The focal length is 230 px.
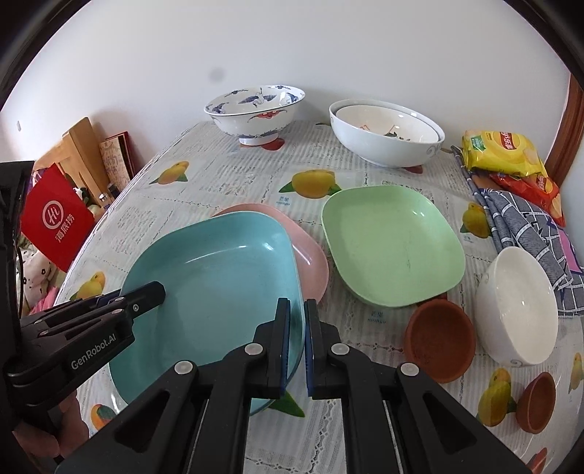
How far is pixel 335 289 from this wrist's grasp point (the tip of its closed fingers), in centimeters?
8.2

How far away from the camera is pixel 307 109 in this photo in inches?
16.59

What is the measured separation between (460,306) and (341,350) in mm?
187

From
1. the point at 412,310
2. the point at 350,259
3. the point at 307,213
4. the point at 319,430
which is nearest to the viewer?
the point at 319,430

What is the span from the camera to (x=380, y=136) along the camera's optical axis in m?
0.25

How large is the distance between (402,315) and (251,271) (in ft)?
0.46

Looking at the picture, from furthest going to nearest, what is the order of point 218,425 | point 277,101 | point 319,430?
point 277,101 → point 319,430 → point 218,425

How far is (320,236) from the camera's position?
0.789ft

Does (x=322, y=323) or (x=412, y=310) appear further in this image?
(x=412, y=310)

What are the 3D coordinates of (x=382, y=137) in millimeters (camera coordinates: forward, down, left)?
(247, -142, -109)

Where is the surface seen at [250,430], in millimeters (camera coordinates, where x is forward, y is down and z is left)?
(131, 142, 36)

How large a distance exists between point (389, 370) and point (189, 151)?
462mm

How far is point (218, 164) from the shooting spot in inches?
13.24

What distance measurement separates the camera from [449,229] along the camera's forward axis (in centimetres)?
20.6

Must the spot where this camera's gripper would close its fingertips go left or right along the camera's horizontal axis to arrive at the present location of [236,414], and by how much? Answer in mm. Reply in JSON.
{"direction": "left", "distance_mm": 17}

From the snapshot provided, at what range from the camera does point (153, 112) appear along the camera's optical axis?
46.1 cm

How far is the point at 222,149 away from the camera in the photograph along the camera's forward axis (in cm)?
36.8

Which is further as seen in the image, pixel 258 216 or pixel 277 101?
pixel 277 101

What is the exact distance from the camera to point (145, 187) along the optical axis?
0.32m

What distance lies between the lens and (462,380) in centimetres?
13.9

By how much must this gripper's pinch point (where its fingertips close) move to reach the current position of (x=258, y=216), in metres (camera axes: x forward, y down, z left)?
(0.040, -0.062, 0.031)

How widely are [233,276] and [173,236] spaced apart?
66mm

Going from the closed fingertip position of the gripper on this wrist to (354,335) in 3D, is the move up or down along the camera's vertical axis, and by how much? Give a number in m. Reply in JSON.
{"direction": "down", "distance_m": 0.037}

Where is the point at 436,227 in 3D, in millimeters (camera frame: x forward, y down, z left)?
(225, -25, -162)

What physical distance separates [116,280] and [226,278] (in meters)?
0.18

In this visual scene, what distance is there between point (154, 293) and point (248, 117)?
27.1 centimetres
